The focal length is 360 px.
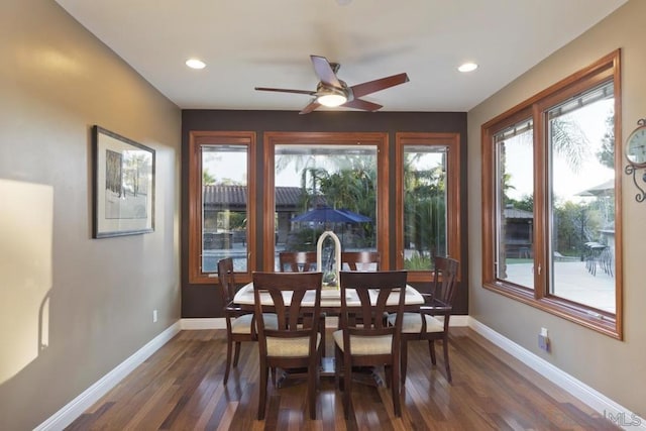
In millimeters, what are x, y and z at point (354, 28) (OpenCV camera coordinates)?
(238, -1400, 2676)

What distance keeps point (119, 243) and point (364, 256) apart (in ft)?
7.80

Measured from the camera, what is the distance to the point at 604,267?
2.75 meters

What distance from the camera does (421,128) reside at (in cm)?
473

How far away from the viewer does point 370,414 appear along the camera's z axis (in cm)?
254

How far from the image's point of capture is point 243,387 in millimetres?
2959

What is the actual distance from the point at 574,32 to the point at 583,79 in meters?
0.36

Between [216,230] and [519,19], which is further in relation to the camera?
[216,230]

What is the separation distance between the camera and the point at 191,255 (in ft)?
15.0

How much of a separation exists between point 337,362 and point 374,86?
2.26 metres

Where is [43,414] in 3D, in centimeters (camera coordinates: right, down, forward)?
(-175, 125, 224)

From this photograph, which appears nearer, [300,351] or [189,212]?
[300,351]

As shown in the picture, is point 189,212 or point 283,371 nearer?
point 283,371

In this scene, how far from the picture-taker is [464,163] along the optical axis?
15.6 ft

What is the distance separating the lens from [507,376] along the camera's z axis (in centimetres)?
315

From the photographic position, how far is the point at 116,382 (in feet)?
9.94

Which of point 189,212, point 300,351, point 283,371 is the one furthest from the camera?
point 189,212

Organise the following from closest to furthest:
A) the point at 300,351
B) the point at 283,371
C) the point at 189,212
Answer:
the point at 300,351, the point at 283,371, the point at 189,212

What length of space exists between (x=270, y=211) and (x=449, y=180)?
2.42m

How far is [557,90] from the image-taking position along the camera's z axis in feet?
10.1

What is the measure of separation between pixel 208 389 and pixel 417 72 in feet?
11.2

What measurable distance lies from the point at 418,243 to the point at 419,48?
254 cm

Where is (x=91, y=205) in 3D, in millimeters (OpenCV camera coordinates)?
(-1774, -77, 2732)
